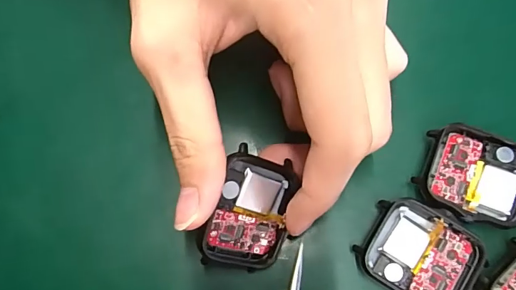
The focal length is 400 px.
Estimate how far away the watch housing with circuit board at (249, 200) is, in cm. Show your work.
Edge pixels: (248, 145), (204, 264)
True size ≈ 5.1 cm
Size in pixels = √((248 − 204)² + (264 − 145)²) = 127 px
Distance from the camera = focal length × true size ÷ size in pixels = 400 × 5.1 ÷ 127 = 16.1 cm
